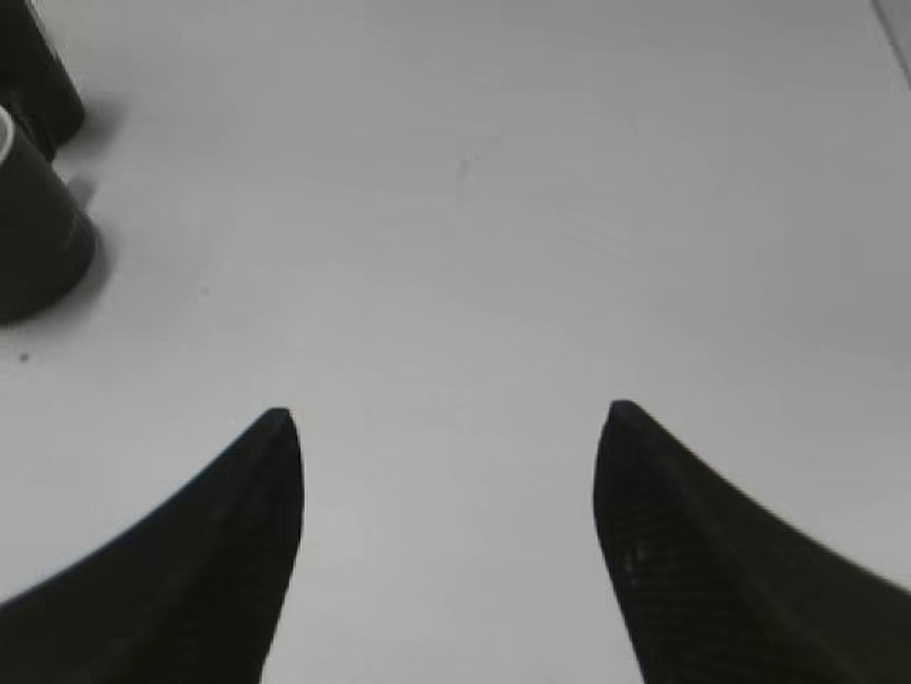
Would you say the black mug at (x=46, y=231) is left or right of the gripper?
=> My answer: left.
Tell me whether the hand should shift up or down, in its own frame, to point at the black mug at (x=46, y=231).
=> Shift down.
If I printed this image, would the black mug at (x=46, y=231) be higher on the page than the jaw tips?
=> Yes.
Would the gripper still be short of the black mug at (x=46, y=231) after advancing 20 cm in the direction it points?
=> yes
